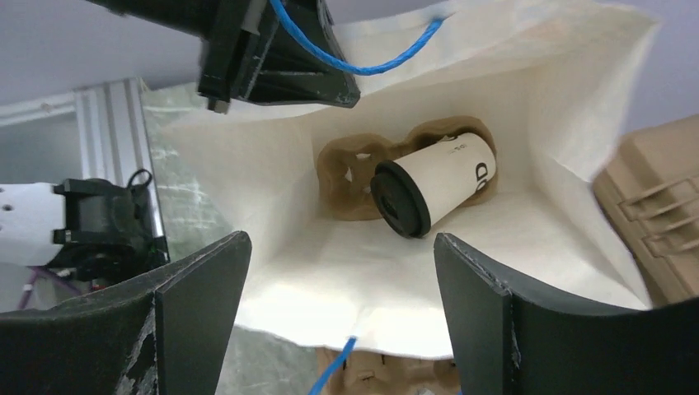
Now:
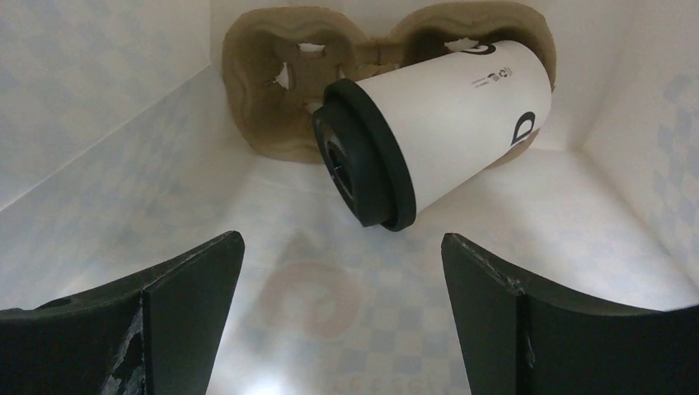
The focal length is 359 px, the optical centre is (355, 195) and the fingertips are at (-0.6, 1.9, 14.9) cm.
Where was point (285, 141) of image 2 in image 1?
[353, 209]
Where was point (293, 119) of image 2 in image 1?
[356, 198]
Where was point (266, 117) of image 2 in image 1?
[341, 198]
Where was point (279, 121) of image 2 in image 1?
[349, 199]
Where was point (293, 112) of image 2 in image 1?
[357, 193]
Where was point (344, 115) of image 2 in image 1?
[389, 175]
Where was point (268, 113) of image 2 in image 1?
[342, 196]
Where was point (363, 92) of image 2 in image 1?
[396, 164]
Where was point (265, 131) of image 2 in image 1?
[340, 205]
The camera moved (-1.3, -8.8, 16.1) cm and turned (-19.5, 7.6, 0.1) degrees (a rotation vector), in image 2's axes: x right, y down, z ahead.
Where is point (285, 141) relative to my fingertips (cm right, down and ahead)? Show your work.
Match in image 1: (353, 209)
Lens distortion: small
Corrected for the turn = (353, 209) rotated by (19.5, -7.6, -0.1) degrees = (303, 83)
Shift in y = 83 - 141 = -58 px
Pixels from centre = 83 - 195 = -112 px
Depth = (focal length * move down - pixels from centre * move ahead) / shift = (359 * (-8.8) - (-112) * 16.1) / (-58) = (-3159.2 - (-1803.2)) / (-58) = -1356 / (-58) = 23.4 cm
Right of the camera = (x - centre x) * depth / focal length = (285 - 355) * 23.4 / 359 = -4.6 cm
Down from the camera = (y - centre y) * depth / focal length = (141 - 195) * 23.4 / 359 = -3.5 cm
Offset = (right, down, depth) - fingertips = (-4.6, -3.5, 23.4) - (-0.6, 1.9, 14.9) = (-4.0, -5.4, 8.5) cm
If I closed now, would that point be between the fingertips? no
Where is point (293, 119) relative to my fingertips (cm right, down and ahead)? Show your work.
Match in image 1: (356, 198)
Lens distortion: small
Corrected for the turn = (356, 198) rotated by (19.5, -7.6, -0.1) degrees = (306, 71)
Shift in y = 71 - 119 = -48 px
Pixels from centre = 71 - 195 = -124 px
Depth = (focal length * move down - pixels from centre * move ahead) / shift = (359 * (-8.8) - (-124) * 16.1) / (-48) = (-3159.2 - (-1996.4)) / (-48) = -1162.8 / (-48) = 24.2 cm
Right of the camera = (x - centre x) * depth / focal length = (293 - 355) * 24.2 / 359 = -4.2 cm
Down from the camera = (y - centre y) * depth / focal length = (119 - 195) * 24.2 / 359 = -5.1 cm
Offset = (right, down, depth) - fingertips = (-4.2, -5.1, 24.2) - (-0.6, 1.9, 14.9) = (-3.6, -7.0, 9.3) cm
If I closed now, would that point be between the fingertips? no
